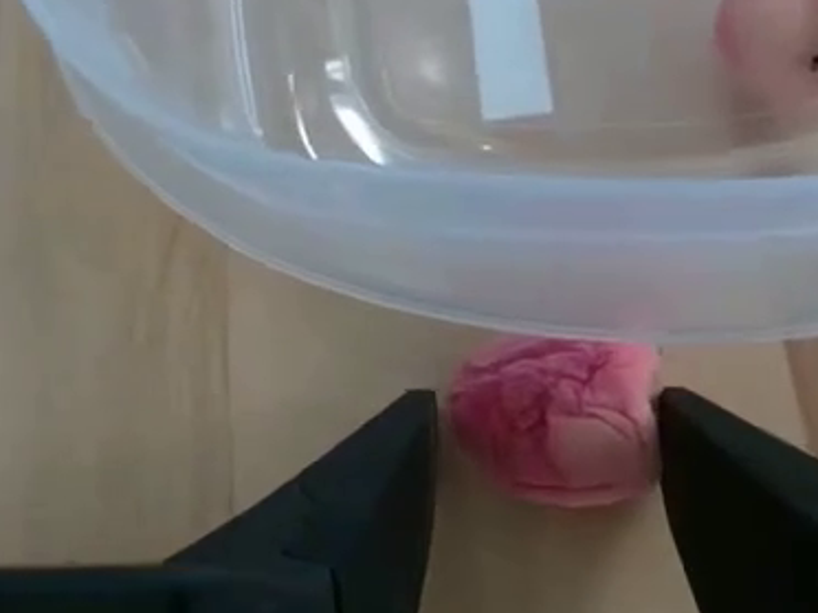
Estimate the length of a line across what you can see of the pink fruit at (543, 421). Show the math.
True size: about 3.0 cm
Opposite edges: (449, 419), (653, 424)
Size in pixels = sqrt((653 - 449)^2 + (424 - 419)^2) = 204 px
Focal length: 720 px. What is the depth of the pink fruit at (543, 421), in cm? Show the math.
Depth = focal length * true size / size in pixels = 720 * 3.0 / 204 = 10.6 cm
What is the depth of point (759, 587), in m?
0.07
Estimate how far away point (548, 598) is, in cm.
10.8
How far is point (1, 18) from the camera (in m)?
0.14
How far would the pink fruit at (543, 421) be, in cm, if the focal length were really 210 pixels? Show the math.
Depth = focal length * true size / size in pixels = 210 * 3.0 / 204 = 3.1 cm
